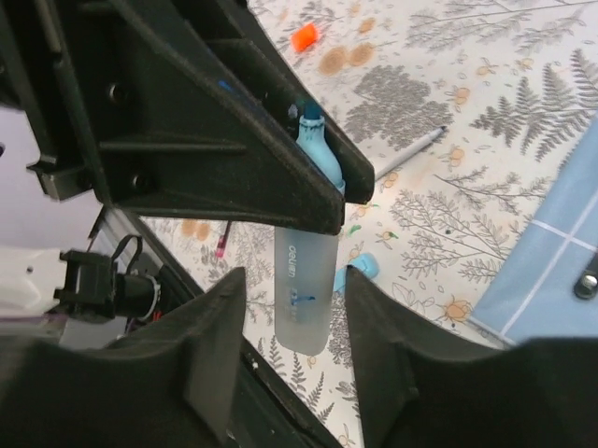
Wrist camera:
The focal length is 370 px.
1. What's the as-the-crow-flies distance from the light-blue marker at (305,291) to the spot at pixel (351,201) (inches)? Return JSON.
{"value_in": 1.5}
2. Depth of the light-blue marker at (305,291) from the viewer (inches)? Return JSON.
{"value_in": 5.4}
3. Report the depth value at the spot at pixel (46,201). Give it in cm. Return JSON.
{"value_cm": 68.6}
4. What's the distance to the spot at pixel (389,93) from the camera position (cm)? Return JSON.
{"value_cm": 38.0}
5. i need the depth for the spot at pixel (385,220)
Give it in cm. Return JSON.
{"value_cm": 34.5}
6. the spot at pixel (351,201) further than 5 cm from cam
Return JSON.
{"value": true}
